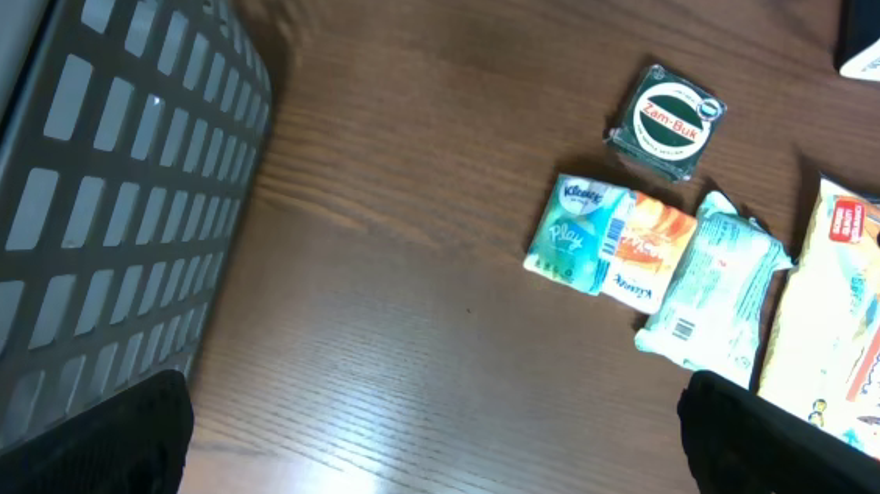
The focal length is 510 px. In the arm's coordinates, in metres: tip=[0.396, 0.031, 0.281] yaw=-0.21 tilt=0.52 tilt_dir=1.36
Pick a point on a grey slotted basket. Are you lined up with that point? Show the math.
Grey slotted basket: at (92, 167)
Going straight down, the gripper lands at: (429, 292)
Error right in the image ≈ -0.122 m
Error up in the image ≈ 0.058 m
Image right, in the arm's axes = (cos(yaw), sin(yaw)) = (cos(-0.21), sin(-0.21)) = (0.978, -0.208)
Image up, in the arm's axes = (-sin(yaw), cos(yaw)) = (0.208, 0.978)
Move = error right × image right + error up × image up = -0.122 × (0.978, -0.208) + 0.058 × (0.208, 0.978) = (-0.107, 0.082) m
Goal = tip + move = (0.396, 0.031) + (-0.107, 0.082) = (0.289, 0.113) m
Distance to move = √((-0.107)² + 0.082²) = 0.135 m
Lined up (within 0.02 m)? 0.135 ≥ 0.02, so no
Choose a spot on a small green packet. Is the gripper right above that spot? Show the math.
Small green packet: at (671, 117)
Going straight down, the gripper lands at: (429, 292)
Error right in the image ≈ 0.171 m
Error up in the image ≈ 0.127 m
Image right, in the arm's axes = (cos(yaw), sin(yaw)) = (cos(-0.21), sin(-0.21)) = (0.978, -0.208)
Image up, in the arm's axes = (-sin(yaw), cos(yaw)) = (0.208, 0.978)
Move = error right × image right + error up × image up = 0.171 × (0.978, -0.208) + 0.127 × (0.208, 0.978) = (0.194, 0.089) m
Goal = tip + move = (0.396, 0.031) + (0.194, 0.089) = (0.590, 0.120) m
Distance to move = √(0.194² + 0.089²) = 0.213 m
Lined up (within 0.02 m)? 0.213 ≥ 0.02, so no
